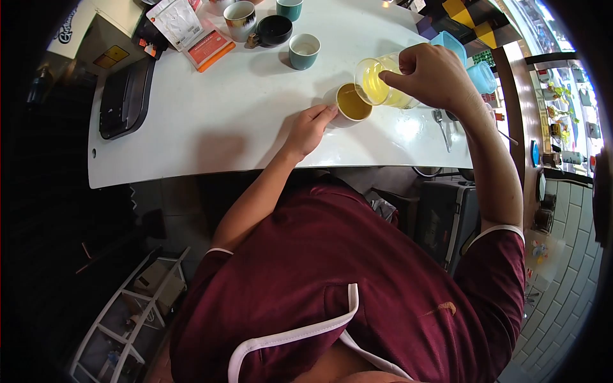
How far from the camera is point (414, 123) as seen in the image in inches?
18.32

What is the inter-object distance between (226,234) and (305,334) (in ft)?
0.809

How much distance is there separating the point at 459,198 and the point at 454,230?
152 mm

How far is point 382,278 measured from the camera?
0.617 ft

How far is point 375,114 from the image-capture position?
0.442 m

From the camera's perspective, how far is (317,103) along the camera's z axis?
0.424m

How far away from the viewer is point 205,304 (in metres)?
0.179

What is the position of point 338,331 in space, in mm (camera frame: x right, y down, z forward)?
(23, 110, 132)

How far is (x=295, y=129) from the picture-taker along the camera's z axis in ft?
1.090

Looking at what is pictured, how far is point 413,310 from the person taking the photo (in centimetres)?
14.9

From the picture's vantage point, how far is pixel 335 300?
0.531ft

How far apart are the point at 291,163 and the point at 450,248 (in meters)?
0.884

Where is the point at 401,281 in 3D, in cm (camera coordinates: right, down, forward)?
(10.0, 9.1, 18.1)

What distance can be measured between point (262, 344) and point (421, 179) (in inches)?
68.57

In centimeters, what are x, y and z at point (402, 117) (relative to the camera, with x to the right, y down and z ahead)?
(25.0, -21.4, 45.5)

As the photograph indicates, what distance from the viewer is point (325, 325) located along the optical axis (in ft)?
0.431

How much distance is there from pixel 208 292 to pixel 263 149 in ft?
1.061
